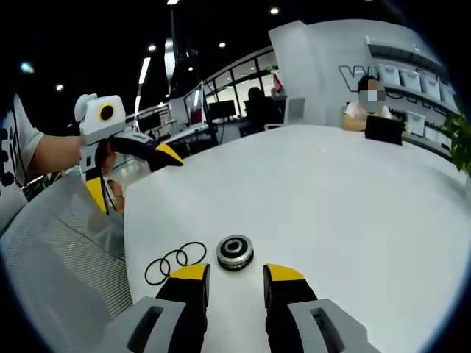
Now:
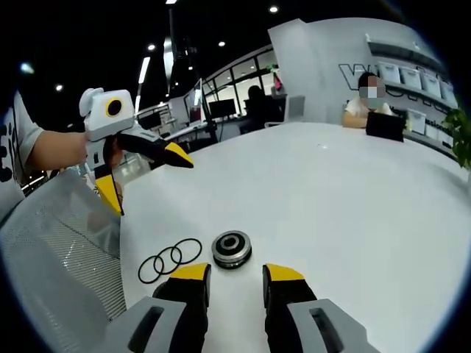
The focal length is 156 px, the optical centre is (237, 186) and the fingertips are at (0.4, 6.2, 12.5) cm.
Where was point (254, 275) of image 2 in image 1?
[256, 277]
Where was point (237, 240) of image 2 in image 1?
[240, 244]
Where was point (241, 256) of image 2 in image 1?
[243, 259]
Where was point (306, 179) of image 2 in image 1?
[306, 183]
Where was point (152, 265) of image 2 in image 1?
[158, 268]
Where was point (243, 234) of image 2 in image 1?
[246, 238]
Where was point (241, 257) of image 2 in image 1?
[244, 260]
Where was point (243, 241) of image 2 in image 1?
[245, 245]
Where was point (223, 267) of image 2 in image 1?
[227, 269]
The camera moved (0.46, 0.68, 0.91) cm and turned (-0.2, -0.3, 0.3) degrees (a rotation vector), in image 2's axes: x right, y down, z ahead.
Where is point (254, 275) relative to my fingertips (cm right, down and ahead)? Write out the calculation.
Same point in image 1: (256, 277)
Lens distortion: too large to triangulate
Depth by eye ~ 13.5 cm
Right of the camera ~ 1.7 cm
Down from the camera ~ 8.7 cm
From the fingertips = (right, down, depth) - fingertips = (1.7, 8.7, 13.5) - (0.4, 6.2, 12.5) = (1.3, 2.5, 1.0) cm
Would closing now pinch that exact spot? no
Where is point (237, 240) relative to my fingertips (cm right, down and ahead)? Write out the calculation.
Same point in image 1: (240, 244)
Lens distortion: small
Without the rotation = (240, 244) rotated by (0.2, 0.3, -0.3) degrees = (241, 243)
Shift in x = 241 - 237 = 4 px, too small to triangulate
Depth by eye ~ 15.5 cm
Right of the camera = (x - centre x) * depth / focal length = (237 - 237) * 15.5 / 156 = 0.0 cm
Down from the camera = (y - centre y) * depth / focal length = (240 - 186) * 15.5 / 156 = 5.4 cm
From the fingertips = (right, down, depth) - fingertips = (0.0, 5.4, 15.5) - (0.4, 6.2, 12.5) = (-0.4, -0.8, 3.0) cm
Would closing now pinch that exact spot? no
